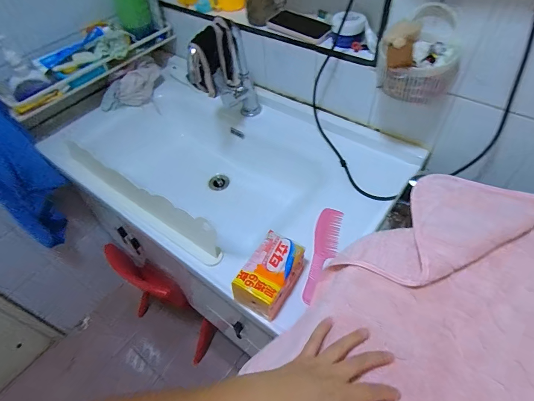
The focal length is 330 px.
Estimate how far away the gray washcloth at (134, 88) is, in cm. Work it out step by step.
Edges: (101, 109), (161, 69)
Actual size ≈ 20.2 cm
Apparent size = √((161 - 101)² + (109 - 69)²) = 72 px
Depth = focal length · actual size / apparent size = 330 · 20.2 / 72 = 92.6 cm
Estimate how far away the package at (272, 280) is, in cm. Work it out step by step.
Edges: (290, 239), (248, 307)
Actual size ≈ 13.0 cm
Apparent size = √((290 - 248)² + (307 - 239)²) = 80 px
Depth = focal length · actual size / apparent size = 330 · 13.0 / 80 = 53.6 cm
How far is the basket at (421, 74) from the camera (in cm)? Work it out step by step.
Edges: (425, 3), (425, 103)
Actual size ≈ 16.8 cm
Apparent size = 103 - 3 = 100 px
Depth = focal length · actual size / apparent size = 330 · 16.8 / 100 = 55.4 cm
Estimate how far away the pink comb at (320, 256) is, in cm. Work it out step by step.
Edges: (326, 208), (307, 304)
Actual size ≈ 18.0 cm
Apparent size = √((326 - 307)² + (304 - 208)²) = 98 px
Depth = focal length · actual size / apparent size = 330 · 18.0 / 98 = 60.6 cm
